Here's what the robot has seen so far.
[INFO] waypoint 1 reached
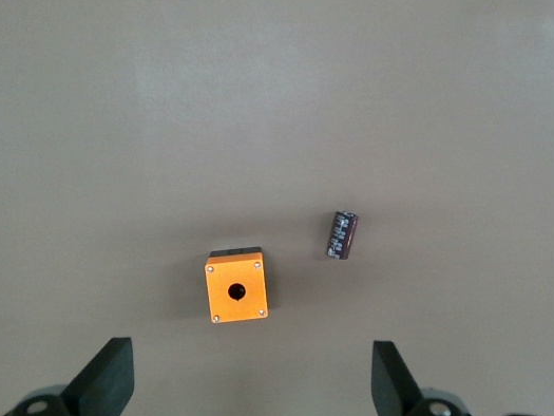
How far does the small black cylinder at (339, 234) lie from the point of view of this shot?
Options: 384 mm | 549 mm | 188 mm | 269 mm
549 mm
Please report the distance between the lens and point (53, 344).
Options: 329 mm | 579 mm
579 mm
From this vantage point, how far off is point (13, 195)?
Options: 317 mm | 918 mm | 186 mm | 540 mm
540 mm
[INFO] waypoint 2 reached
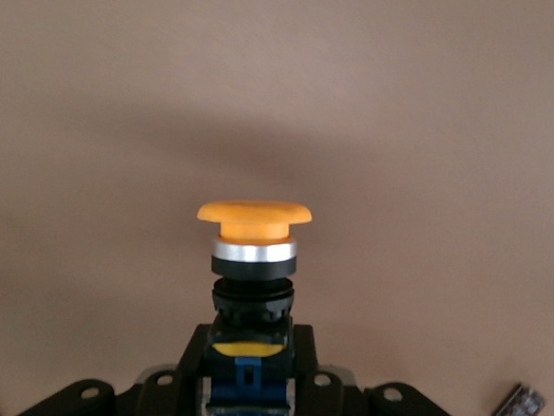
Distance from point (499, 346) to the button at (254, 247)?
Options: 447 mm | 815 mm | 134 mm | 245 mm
447 mm
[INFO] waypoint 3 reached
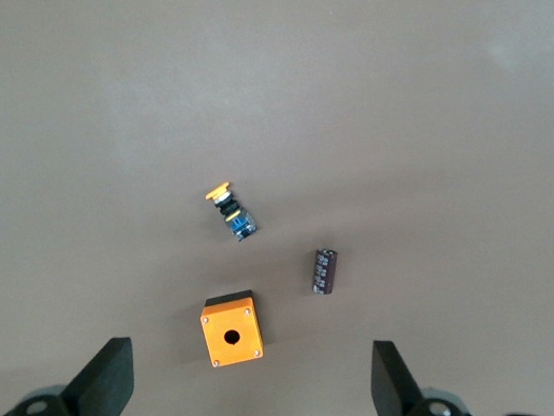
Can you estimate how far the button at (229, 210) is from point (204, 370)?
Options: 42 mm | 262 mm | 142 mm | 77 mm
262 mm
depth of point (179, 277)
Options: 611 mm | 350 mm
611 mm
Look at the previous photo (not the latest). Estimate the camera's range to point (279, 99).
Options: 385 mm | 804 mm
385 mm
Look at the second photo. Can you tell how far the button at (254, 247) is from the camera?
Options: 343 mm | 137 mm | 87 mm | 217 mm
137 mm
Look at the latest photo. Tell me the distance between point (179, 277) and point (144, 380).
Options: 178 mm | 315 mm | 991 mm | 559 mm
178 mm
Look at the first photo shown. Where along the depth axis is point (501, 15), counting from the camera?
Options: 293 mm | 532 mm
532 mm
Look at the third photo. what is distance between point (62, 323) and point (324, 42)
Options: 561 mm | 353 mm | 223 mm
561 mm
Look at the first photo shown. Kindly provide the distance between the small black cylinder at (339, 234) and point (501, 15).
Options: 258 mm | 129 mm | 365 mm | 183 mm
365 mm
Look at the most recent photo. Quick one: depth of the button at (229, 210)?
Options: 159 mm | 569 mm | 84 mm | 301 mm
569 mm
